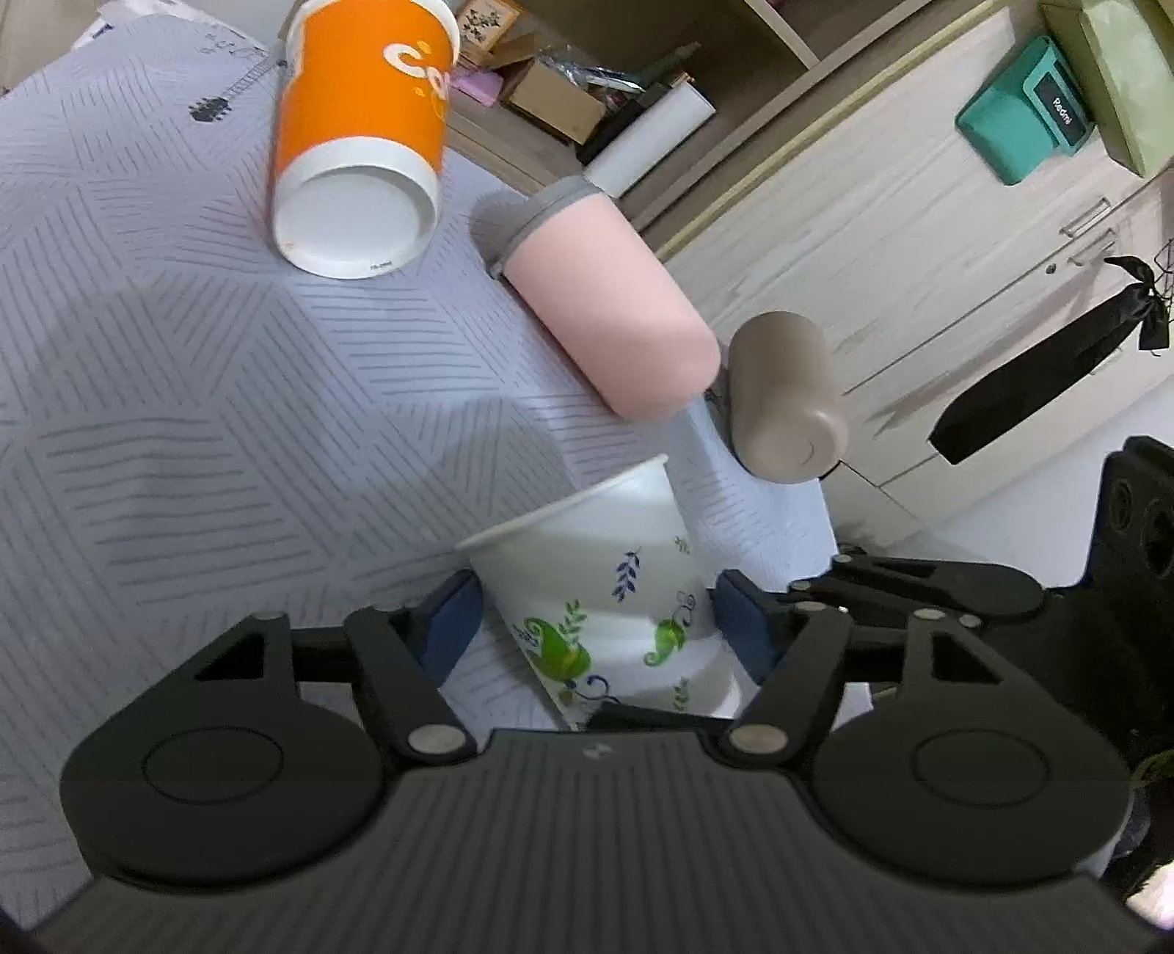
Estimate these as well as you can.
Prompt: How wide does the pink tumbler at x=580, y=266 measure (meters)? Number only.
Response: 0.059

Prompt: Of the leaf-printed paper cup at x=596, y=581 and the pink tumbler at x=580, y=266, which is a longer way from the camera?
Response: pink tumbler

Prompt: From the camera's point of view, is the orange cup at x=365, y=104 or the tan tumbler at x=789, y=425 farther away?
Response: tan tumbler

